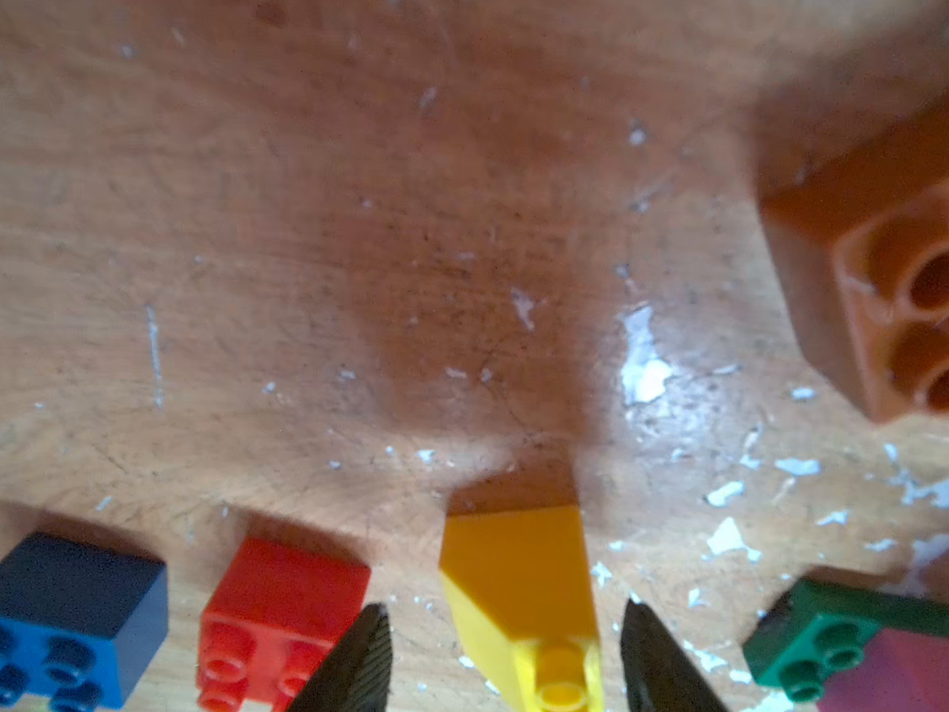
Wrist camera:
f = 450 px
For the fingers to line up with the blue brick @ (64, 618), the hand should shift 0.098m left.
